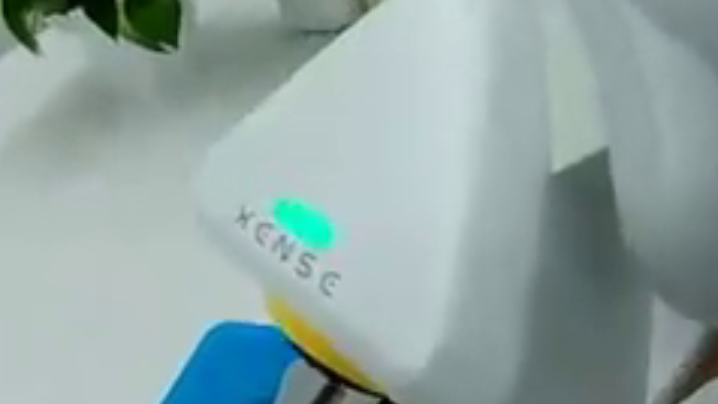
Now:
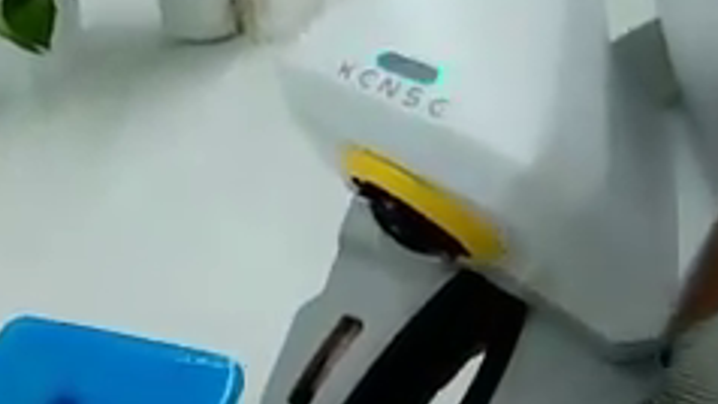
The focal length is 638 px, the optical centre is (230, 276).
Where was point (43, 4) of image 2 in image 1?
[167, 1]
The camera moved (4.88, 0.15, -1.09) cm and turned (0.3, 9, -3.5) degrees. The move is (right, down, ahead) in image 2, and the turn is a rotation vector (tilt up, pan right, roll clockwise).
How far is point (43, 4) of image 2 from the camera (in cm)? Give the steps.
In image 1: (167, 1)
Lens distortion: too large to triangulate
Estimated depth ≈ 56.2 cm
